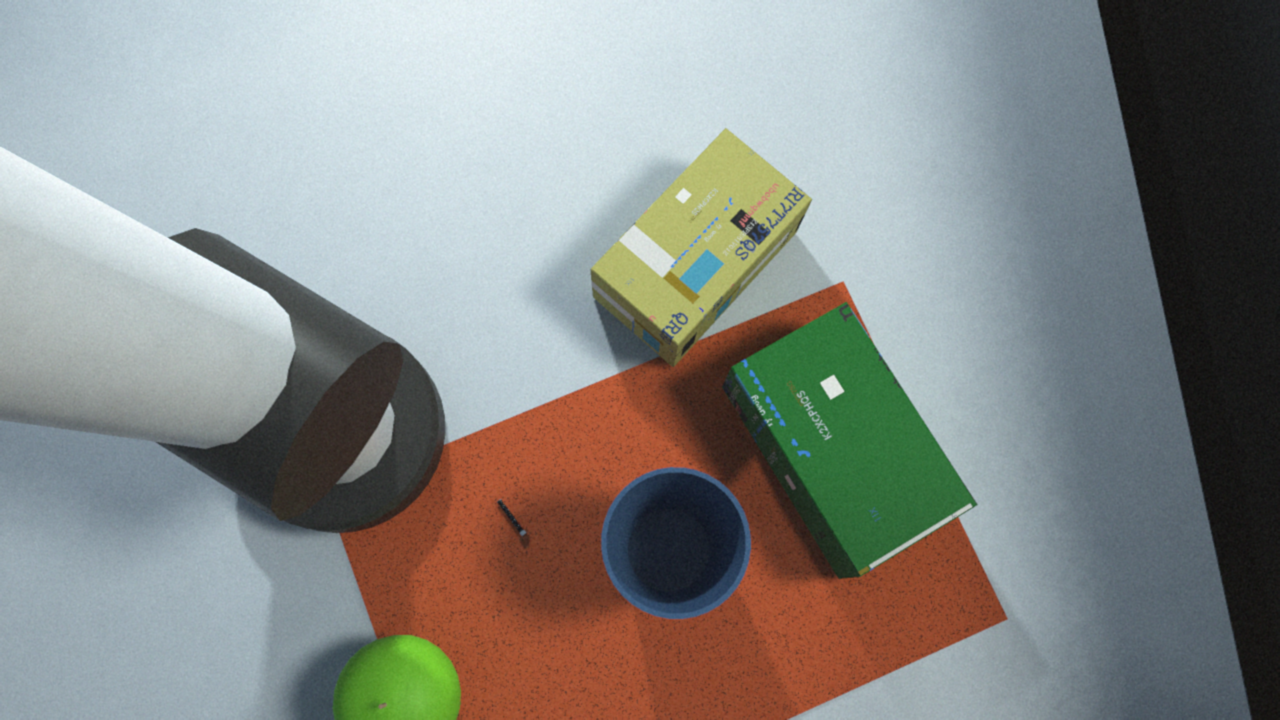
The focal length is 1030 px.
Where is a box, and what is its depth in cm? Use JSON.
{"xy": [698, 246], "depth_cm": 68.0}
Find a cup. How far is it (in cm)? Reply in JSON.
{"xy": [676, 543], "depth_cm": 69.8}
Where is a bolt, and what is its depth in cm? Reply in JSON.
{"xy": [513, 519], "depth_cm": 69.9}
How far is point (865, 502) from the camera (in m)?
0.645
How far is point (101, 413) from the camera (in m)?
0.360
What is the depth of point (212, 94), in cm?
77.2
